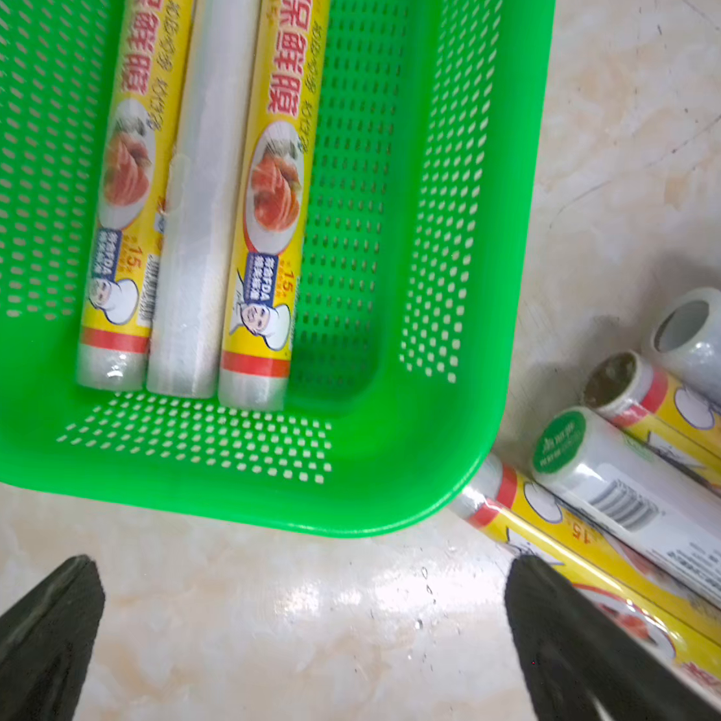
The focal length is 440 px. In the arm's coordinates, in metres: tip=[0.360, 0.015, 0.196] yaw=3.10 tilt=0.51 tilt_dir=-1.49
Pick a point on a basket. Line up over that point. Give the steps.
Basket: at (343, 511)
Spot straight below the gripper: (315, 453)
Error right in the image ≈ 0.013 m
Error up in the image ≈ -0.015 m
Image right, in the arm's axes = (cos(yaw), sin(yaw)) = (cos(3.10), sin(3.10)) = (-0.999, 0.042)
Image up, in the arm's axes = (-sin(yaw), cos(yaw)) = (-0.042, -0.999)
Move = error right * image right + error up * image up = 0.013 * (-0.999, 0.042) + (-0.015) * (-0.042, -0.999) = (-0.012, 0.016) m
Target = tip + move = (0.360, 0.015) + (-0.012, 0.016) = (0.348, 0.031) m
Distance to move = sqrt((-0.012)^2 + 0.016^2) = 0.02000 m
Lined up already (within 0.02 m)? 0.02000 >= 0.02, so no
